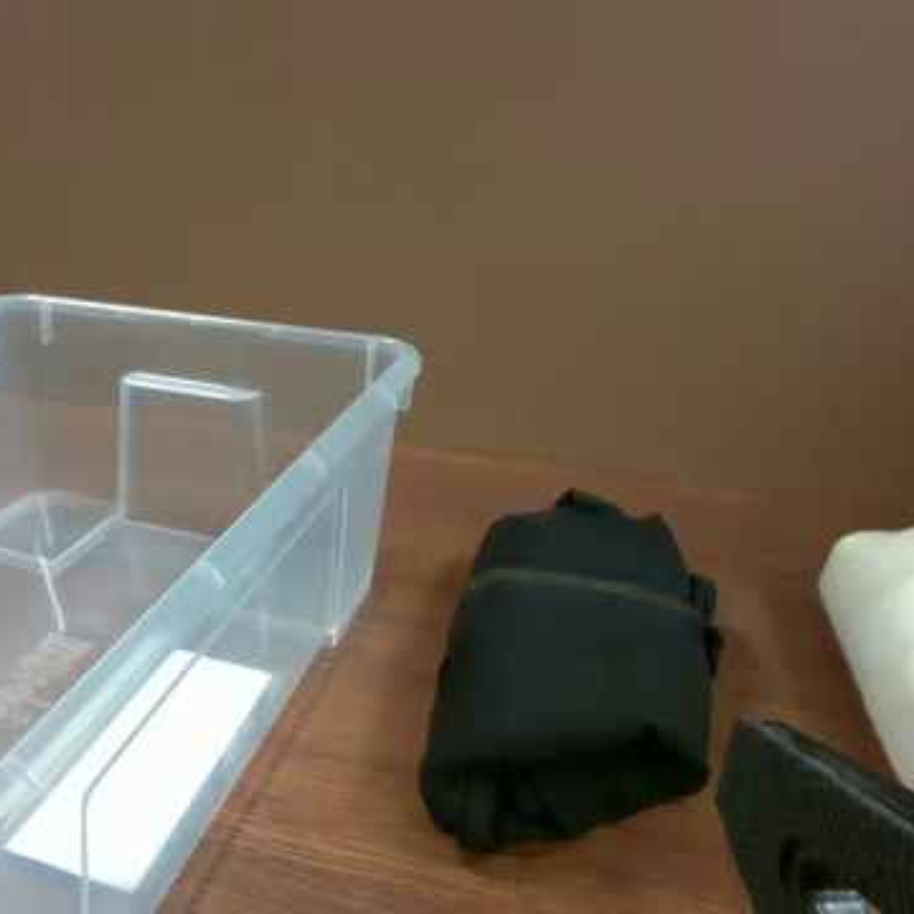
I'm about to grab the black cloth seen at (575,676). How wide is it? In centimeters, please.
My estimate is 10.6cm.
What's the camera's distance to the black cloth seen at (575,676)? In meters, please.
Its depth is about 0.319m.
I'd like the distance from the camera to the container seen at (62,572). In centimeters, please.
Roughly 47.0cm.
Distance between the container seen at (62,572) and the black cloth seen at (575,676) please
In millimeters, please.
Straight line: 293mm.
